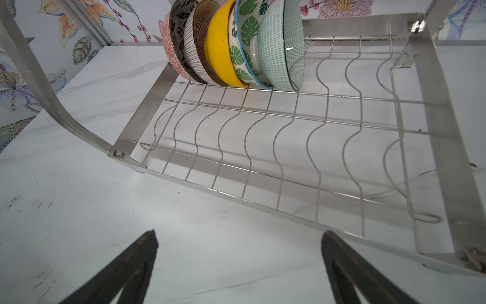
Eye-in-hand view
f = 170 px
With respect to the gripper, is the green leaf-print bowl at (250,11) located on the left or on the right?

Right

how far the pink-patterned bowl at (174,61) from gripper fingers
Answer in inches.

Around 9.7 inches

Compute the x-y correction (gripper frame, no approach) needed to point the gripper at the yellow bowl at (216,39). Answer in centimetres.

Left 2.8 centimetres, up 10.4 centimetres

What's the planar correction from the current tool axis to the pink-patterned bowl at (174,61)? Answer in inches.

Left 3.7 inches, up 3.1 inches

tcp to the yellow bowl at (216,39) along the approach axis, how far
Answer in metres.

Around 0.187 metres

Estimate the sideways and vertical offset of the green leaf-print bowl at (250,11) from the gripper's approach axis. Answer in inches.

Right 0.7 inches, up 5.5 inches

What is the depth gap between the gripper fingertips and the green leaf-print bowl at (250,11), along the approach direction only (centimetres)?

Around 23.8 centimetres

